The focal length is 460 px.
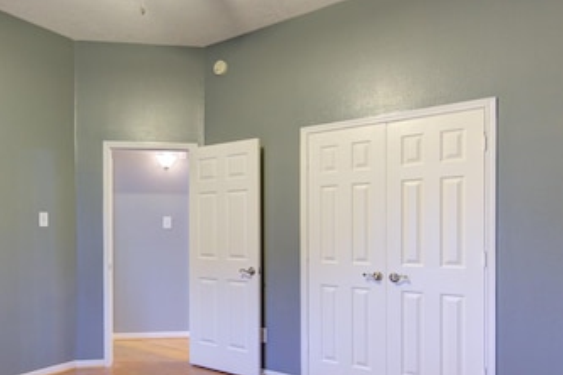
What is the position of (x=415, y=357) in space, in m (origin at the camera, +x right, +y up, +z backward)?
(0.89, -1.17, -3.22)

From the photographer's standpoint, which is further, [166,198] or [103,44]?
[166,198]

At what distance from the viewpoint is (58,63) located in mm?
3953

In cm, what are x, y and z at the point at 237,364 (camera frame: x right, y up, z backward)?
(-38, -151, -380)

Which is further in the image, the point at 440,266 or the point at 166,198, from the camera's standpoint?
the point at 166,198

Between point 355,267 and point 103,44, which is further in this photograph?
point 103,44

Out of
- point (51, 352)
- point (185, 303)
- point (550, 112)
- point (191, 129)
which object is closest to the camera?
point (550, 112)

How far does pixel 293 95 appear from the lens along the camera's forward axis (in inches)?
154

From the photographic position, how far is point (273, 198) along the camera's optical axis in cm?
393

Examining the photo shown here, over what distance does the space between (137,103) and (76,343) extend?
7.35 feet

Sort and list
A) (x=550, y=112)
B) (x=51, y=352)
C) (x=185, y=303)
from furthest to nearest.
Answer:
(x=185, y=303) > (x=51, y=352) > (x=550, y=112)

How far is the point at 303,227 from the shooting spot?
3742 mm

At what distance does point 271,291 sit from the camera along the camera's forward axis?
385 cm

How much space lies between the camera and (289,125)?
12.8ft

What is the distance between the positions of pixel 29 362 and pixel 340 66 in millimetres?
3399

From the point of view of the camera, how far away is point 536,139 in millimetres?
3032

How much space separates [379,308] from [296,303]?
0.68 metres

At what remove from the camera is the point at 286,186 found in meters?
3.89

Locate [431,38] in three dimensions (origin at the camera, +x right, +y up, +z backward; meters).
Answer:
(0.95, 0.96, -3.42)

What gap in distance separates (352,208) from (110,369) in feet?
8.22

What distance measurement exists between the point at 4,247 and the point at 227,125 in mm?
2136

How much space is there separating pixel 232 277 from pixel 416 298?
1.49 m

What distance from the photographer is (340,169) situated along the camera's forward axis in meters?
3.64
